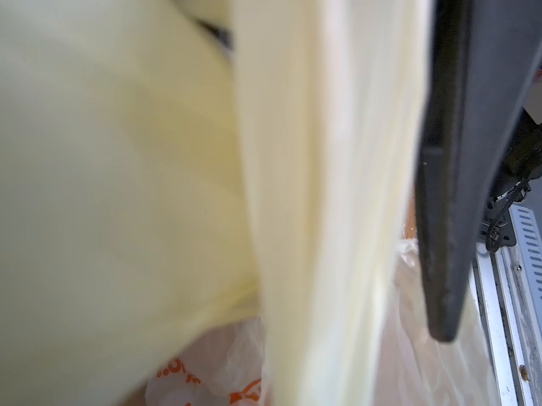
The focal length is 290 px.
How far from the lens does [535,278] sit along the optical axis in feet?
1.148

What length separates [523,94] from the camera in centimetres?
5.1

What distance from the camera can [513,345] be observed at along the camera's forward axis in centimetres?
31.4

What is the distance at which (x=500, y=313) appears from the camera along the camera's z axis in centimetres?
33.1

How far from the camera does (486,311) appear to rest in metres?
0.333

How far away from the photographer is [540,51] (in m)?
0.047

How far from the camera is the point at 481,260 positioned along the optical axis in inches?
14.35
